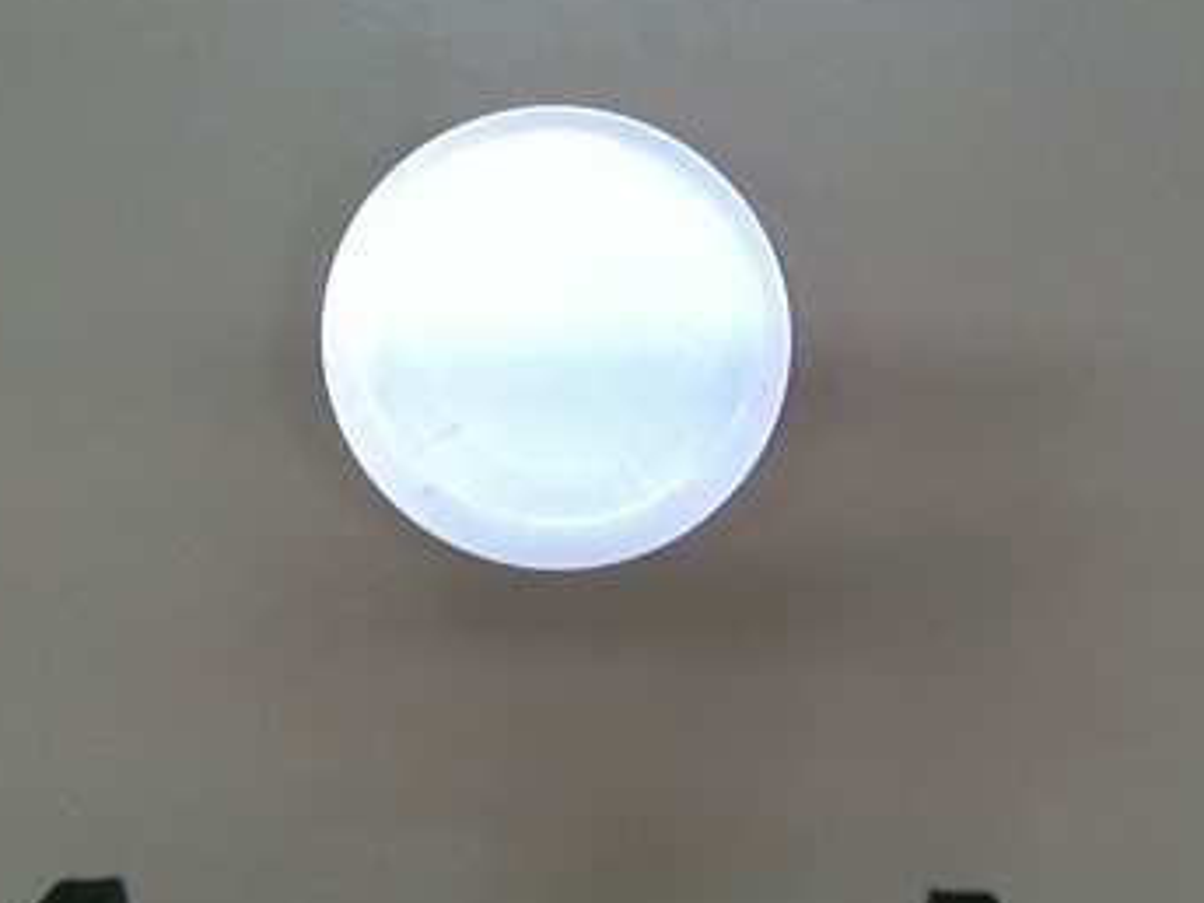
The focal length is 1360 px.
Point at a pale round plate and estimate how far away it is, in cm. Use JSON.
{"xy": [554, 337], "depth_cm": 54.7}
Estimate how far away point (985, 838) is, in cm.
60.0
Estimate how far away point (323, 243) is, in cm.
54.3
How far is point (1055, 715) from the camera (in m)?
0.587
